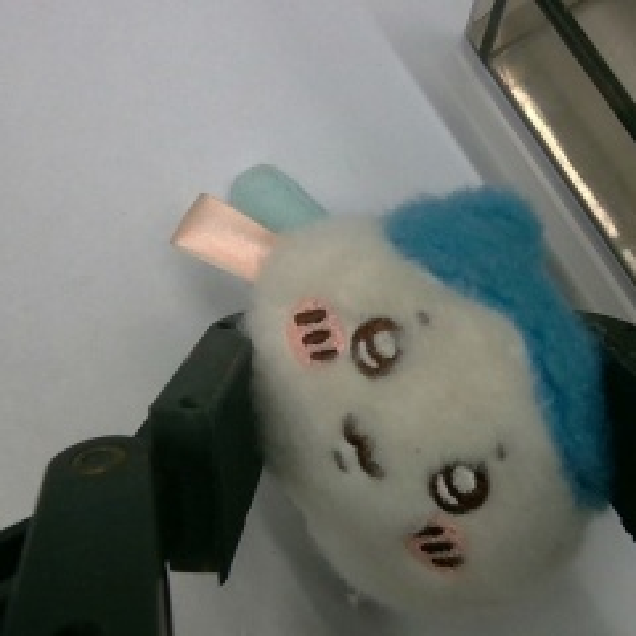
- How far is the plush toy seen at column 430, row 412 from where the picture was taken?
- Depth: 6.4 centimeters.
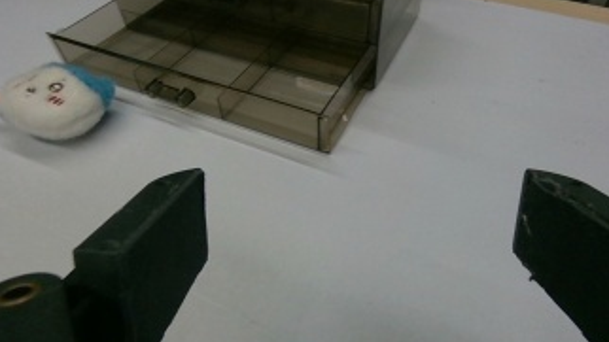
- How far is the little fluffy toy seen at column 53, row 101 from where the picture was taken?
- Depth: 24.3 centimeters.
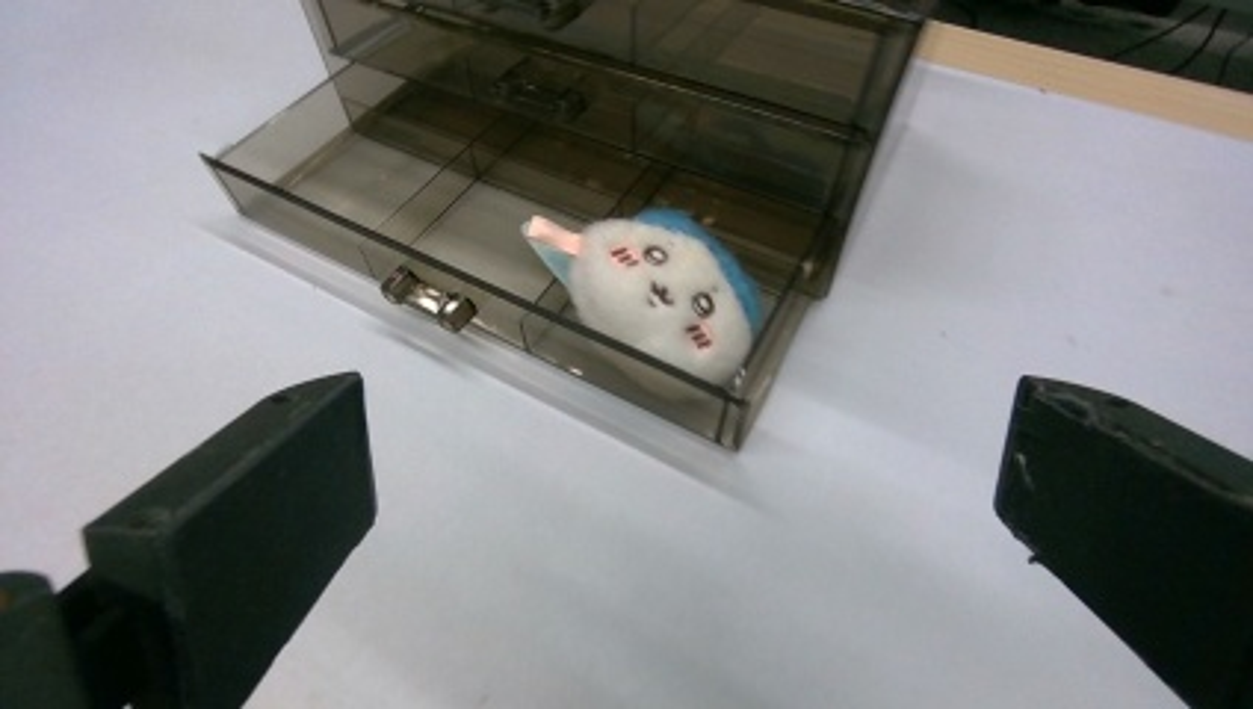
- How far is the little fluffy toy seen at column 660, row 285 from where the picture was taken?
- Depth: 19.2 centimeters.
